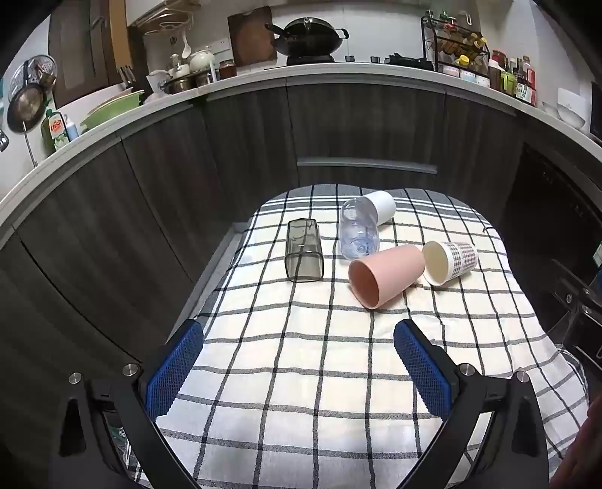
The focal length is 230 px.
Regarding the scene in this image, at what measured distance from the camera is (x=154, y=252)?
2.158 ft

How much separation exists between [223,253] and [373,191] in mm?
823

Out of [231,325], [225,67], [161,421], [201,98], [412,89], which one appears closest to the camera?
[161,421]

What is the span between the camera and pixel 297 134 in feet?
2.639

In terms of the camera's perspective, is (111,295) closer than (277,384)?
No

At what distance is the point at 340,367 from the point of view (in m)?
0.258

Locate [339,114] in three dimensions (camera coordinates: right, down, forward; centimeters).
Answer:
(15.0, -50.7, 71.6)

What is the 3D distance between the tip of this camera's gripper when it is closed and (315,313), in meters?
0.199

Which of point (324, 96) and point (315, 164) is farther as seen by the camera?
point (315, 164)

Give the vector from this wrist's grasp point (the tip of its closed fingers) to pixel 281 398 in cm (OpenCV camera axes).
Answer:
(-2.0, 13.2, 10.2)

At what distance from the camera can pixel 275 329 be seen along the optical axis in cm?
30.8

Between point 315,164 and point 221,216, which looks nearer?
point 315,164

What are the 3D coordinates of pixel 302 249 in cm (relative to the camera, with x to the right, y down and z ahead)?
(0.6, -0.9, 32.9)

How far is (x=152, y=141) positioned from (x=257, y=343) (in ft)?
2.275

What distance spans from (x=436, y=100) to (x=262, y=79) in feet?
2.062

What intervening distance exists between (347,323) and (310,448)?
0.571ft

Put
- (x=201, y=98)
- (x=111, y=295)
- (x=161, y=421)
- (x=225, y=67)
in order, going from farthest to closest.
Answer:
(x=225, y=67) > (x=201, y=98) > (x=111, y=295) > (x=161, y=421)

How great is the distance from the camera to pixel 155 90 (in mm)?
906

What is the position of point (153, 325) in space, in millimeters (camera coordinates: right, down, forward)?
(-491, 238, 646)

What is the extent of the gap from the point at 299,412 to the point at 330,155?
33.60 inches

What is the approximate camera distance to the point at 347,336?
0.290 metres

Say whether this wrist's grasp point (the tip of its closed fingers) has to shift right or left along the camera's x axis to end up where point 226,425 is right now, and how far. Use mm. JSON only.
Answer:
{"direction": "left", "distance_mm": 82}

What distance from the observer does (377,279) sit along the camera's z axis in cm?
27.4

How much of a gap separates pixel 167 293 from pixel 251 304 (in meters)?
0.555

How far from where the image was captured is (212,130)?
0.835m

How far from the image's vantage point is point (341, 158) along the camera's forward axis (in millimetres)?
843

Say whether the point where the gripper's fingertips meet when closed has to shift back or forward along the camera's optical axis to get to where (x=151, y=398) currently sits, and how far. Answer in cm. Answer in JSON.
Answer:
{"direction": "back", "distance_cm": 7.6}
